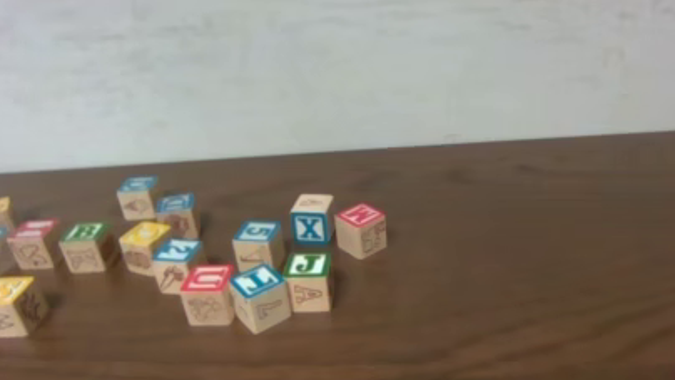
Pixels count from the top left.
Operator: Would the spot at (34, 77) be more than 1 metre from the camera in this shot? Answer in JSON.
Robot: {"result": false}
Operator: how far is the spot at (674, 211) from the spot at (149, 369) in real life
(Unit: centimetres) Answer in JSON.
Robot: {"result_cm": 42.9}
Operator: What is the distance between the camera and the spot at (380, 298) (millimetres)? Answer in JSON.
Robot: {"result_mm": 382}
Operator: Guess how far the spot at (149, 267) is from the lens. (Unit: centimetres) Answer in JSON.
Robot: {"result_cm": 43.1}
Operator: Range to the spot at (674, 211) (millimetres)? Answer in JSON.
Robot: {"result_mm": 440}
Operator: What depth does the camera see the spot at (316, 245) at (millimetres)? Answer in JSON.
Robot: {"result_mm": 453}
